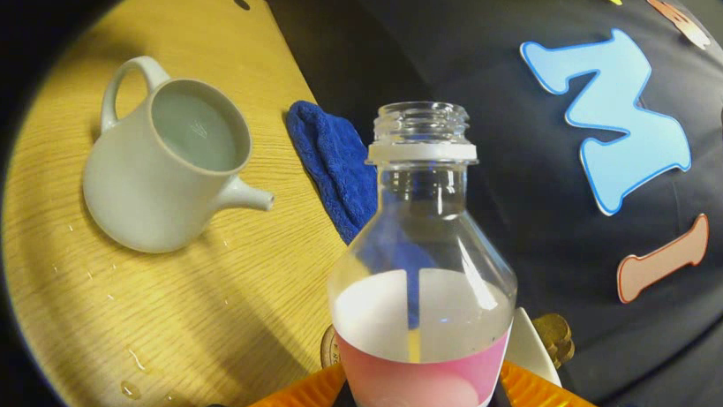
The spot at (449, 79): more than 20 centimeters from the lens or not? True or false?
True
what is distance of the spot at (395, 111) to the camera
8.4 centimeters or so.
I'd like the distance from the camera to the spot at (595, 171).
Maybe 33.9 centimeters.
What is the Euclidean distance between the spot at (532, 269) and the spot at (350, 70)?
My estimate is 49.2 centimeters.
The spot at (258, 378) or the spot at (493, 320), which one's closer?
The nearer one is the spot at (493, 320).
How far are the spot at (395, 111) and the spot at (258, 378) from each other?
About 17.2 centimeters, straight-line.
